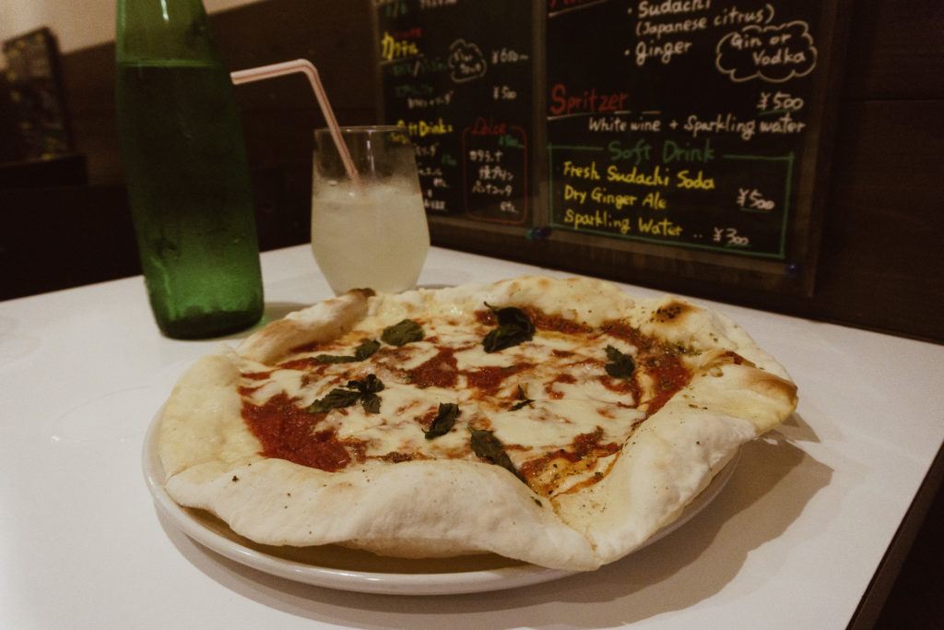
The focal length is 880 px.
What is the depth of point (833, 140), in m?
0.50
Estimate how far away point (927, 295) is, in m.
0.51
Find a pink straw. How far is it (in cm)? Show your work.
Position in the image: (317, 94)
Endpoints: (270, 65), (359, 184)
Size in the image = √((359 - 270)² + (184 - 65)²) = 149 px
True size ≈ 8.8 cm
Distance from the camera = focal length · true size / size in the image = 880 · 8.8 / 149 = 52.0 cm
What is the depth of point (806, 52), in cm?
49.6
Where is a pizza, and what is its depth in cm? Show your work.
Position in the image: (469, 419)
Endpoints: (158, 442), (795, 399)
Size in the image = √((795 - 158)² + (442 - 399)²) = 638 px
True size ≈ 26.7 cm
Distance from the camera = focal length · true size / size in the image = 880 · 26.7 / 638 = 36.8 cm
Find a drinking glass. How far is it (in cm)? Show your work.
Position in the image: (368, 211)
Endpoints: (360, 126), (374, 289)
Size in the image = √((374 - 360)² + (289 - 126)²) = 164 px
True size ≈ 10.3 cm
Distance from the camera = focal length · true size / size in the image = 880 · 10.3 / 164 = 55.3 cm
